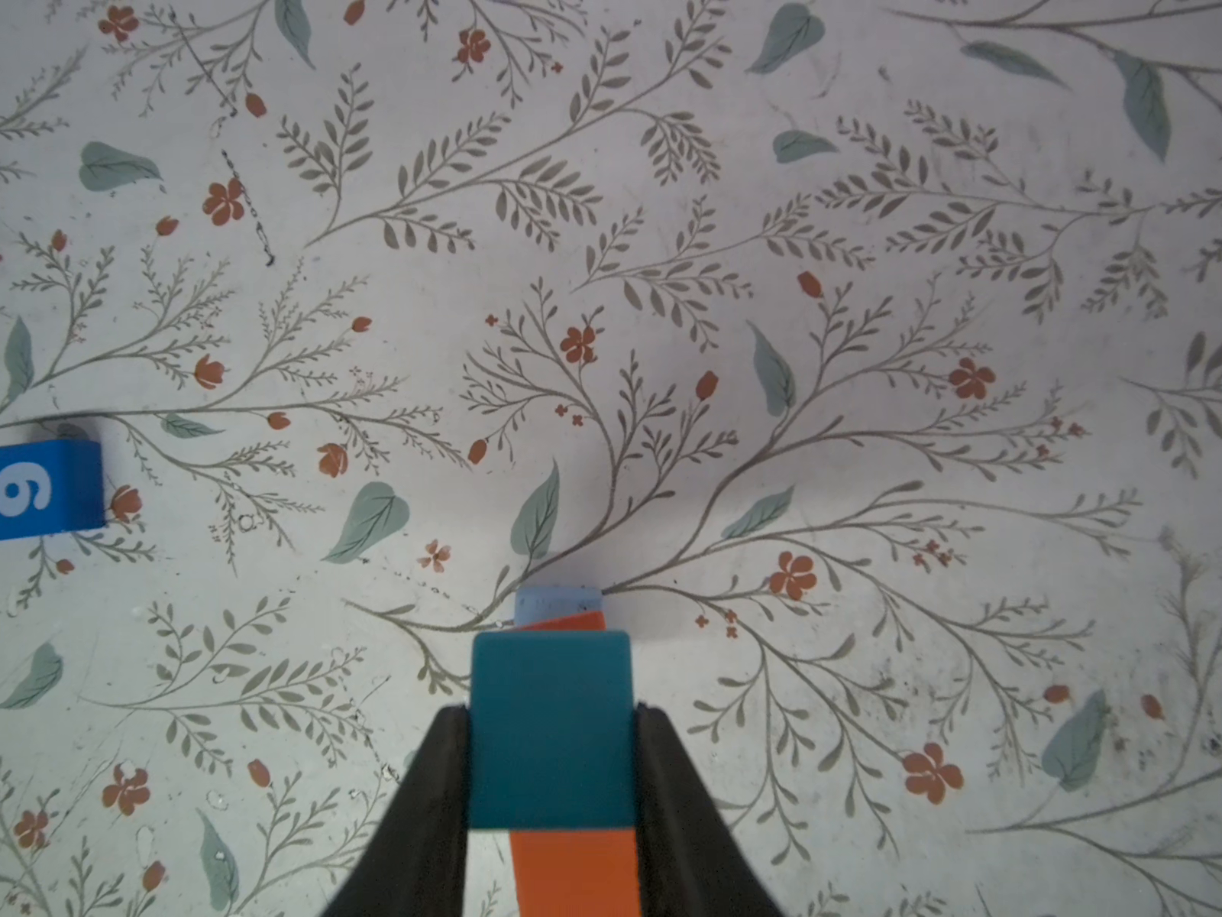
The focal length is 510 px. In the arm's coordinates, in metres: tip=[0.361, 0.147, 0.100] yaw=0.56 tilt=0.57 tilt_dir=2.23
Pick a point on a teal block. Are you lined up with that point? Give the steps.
Teal block: pixel (551, 682)
Going straight down, the gripper lands at: (547, 739)
Offset right in the image ~ 0.001 m
Offset up in the image ~ 0.011 m
Image right, in the arm's axes = (cos(yaw), sin(yaw)) = (cos(0.56), sin(0.56)) = (0.847, 0.531)
Image up, in the arm's axes = (-sin(yaw), cos(yaw)) = (-0.531, 0.847)
Move = offset right * image right + offset up * image up = 0.001 * (0.847, 0.531) + 0.011 * (-0.531, 0.847) = (-0.005, 0.010) m
Goal = tip + move = (0.361, 0.147) + (-0.005, 0.010) = (0.356, 0.157) m
Distance to move = sqrt((-0.005)**2 + 0.010**2) = 0.011 m
Lined up (within 0.02 m)? 0.011 < 0.02, so yes
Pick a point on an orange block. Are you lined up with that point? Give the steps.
Orange block: pixel (576, 870)
Going straight down, the gripper lands at: (547, 739)
Offset right in the image ~ 0.005 m
Offset up in the image ~ -0.037 m
Image right, in the arm's axes = (cos(yaw), sin(yaw)) = (cos(0.56), sin(0.56)) = (0.847, 0.531)
Image up, in the arm's axes = (-sin(yaw), cos(yaw)) = (-0.531, 0.847)
Move = offset right * image right + offset up * image up = 0.005 * (0.847, 0.531) + (-0.037) * (-0.531, 0.847) = (0.024, -0.029) m
Goal = tip + move = (0.361, 0.147) + (0.024, -0.029) = (0.385, 0.118) m
Distance to move = sqrt(0.024**2 + (-0.029)**2) = 0.038 m
Lined up (within 0.02 m)? 0.038 >= 0.02, so no
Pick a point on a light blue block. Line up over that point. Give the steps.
Light blue block: pixel (540, 603)
Going straight down, the gripper lands at: (547, 739)
Offset right in the image ~ -0.007 m
Offset up in the image ~ 0.010 m
Image right, in the arm's axes = (cos(yaw), sin(yaw)) = (cos(0.56), sin(0.56)) = (0.847, 0.531)
Image up, in the arm's axes = (-sin(yaw), cos(yaw)) = (-0.531, 0.847)
Move = offset right * image right + offset up * image up = -0.007 * (0.847, 0.531) + 0.010 * (-0.531, 0.847) = (-0.011, 0.005) m
Goal = tip + move = (0.361, 0.147) + (-0.011, 0.005) = (0.350, 0.152) m
Distance to move = sqrt((-0.011)**2 + 0.005**2) = 0.012 m
Lined up before moving (within 0.02 m)? 0.012 < 0.02, so yes
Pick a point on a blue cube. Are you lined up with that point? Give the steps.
Blue cube: pixel (41, 479)
Going straight down, the gripper lands at: (547, 739)
Offset right in the image ~ -0.176 m
Offset up in the image ~ 0.049 m
Image right, in the arm's axes = (cos(yaw), sin(yaw)) = (cos(0.56), sin(0.56)) = (0.847, 0.531)
Image up, in the arm's axes = (-sin(yaw), cos(yaw)) = (-0.531, 0.847)
Move = offset right * image right + offset up * image up = -0.176 * (0.847, 0.531) + 0.049 * (-0.531, 0.847) = (-0.175, -0.052) m
Goal = tip + move = (0.361, 0.147) + (-0.175, -0.052) = (0.186, 0.095) m
Distance to move = sqrt((-0.175)**2 + (-0.052)**2) = 0.183 m
Lined up (within 0.02 m)? 0.183 >= 0.02, so no
